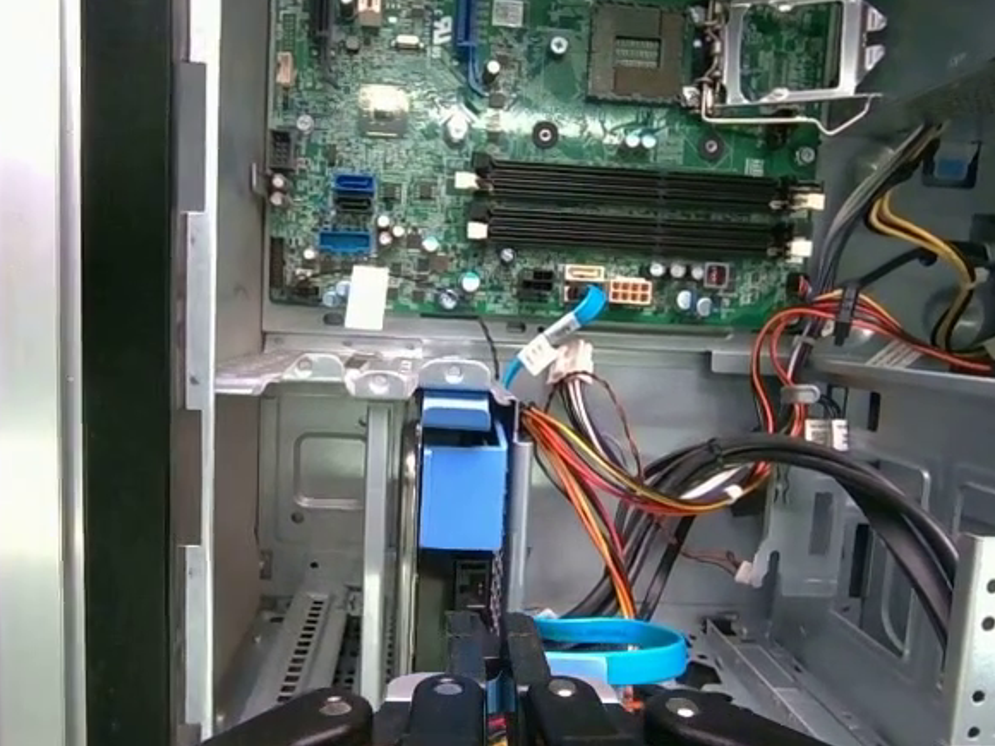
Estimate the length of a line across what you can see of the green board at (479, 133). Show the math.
Actual span ≈ 24.6 cm
Opposite edges: (269, 127), (818, 143)
Span in pixels = √((818 - 269)² + (143 - 127)²) = 549 px
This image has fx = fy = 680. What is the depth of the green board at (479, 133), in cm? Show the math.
Depth = focal length × actual span / span in pixels = 680 × 24.6 / 549 = 30.5 cm
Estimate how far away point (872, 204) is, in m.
0.292
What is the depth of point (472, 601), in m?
0.178
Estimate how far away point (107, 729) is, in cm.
15.5
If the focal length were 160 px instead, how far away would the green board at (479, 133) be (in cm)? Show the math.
Depth = focal length × actual span / span in pixels = 160 × 24.6 / 549 = 7.2 cm
